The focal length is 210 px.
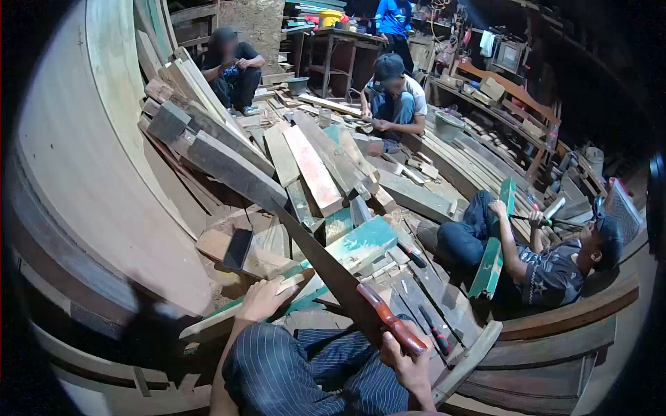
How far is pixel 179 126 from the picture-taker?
529mm

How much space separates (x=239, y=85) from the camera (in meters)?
1.485

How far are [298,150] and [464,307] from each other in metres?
1.110

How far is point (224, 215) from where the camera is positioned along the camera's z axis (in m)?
0.907

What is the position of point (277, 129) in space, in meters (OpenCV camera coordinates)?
(-0.404, -0.510, 1.324)

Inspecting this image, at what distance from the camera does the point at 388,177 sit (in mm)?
1182

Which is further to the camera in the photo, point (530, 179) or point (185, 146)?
point (530, 179)

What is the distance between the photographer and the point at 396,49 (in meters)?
1.875

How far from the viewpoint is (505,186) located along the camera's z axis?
1042 mm

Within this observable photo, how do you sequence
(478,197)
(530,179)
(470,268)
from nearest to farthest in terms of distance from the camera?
(470,268) → (478,197) → (530,179)

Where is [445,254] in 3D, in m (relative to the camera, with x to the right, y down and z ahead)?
(0.492, 0.220, 0.867)

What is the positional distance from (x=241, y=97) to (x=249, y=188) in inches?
48.79

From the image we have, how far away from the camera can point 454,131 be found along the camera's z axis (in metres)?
1.725

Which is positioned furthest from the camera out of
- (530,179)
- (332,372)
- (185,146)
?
(530,179)

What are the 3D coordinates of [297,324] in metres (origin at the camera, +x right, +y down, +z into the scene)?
(-0.142, 0.413, 0.655)

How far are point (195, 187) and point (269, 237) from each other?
40.9 cm

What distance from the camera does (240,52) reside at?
3.912 feet

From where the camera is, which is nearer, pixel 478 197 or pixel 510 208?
pixel 510 208

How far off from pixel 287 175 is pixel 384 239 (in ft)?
1.799

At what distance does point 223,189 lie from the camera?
91.9 centimetres

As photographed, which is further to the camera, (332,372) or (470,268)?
(470,268)

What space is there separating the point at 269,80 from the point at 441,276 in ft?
7.975

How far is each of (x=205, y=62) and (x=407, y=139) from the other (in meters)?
1.927
